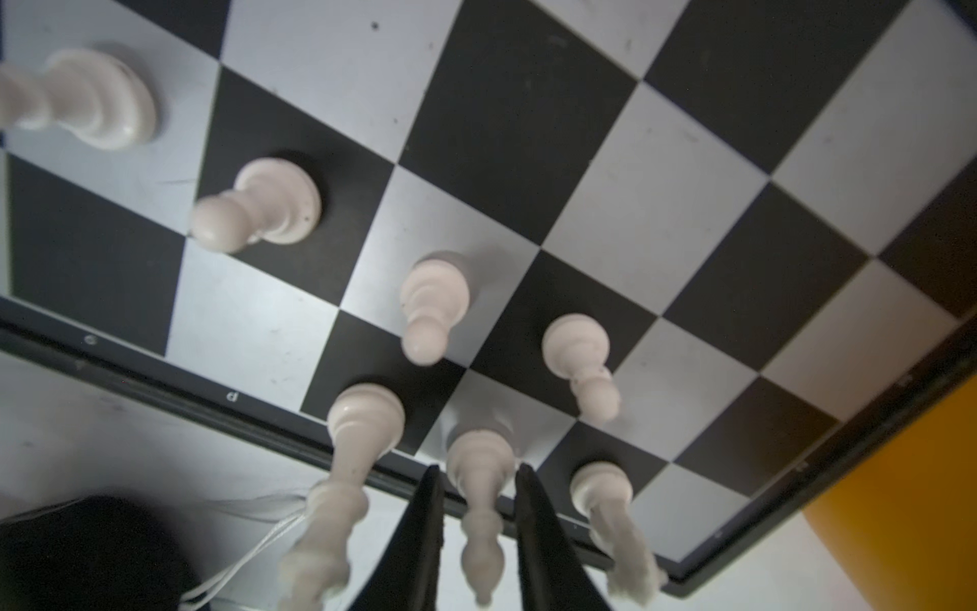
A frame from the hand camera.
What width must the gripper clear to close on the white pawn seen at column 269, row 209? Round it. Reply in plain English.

roughly 0.02 metres

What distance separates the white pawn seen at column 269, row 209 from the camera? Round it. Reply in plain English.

That's 0.06 metres.

